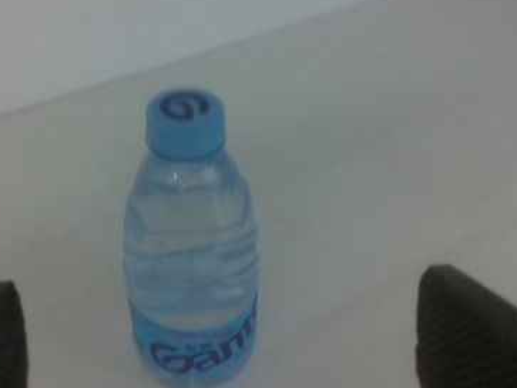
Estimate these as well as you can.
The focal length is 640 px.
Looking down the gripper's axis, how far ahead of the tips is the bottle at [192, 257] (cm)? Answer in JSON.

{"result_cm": 13.7}

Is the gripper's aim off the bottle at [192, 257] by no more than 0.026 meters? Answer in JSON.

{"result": false}

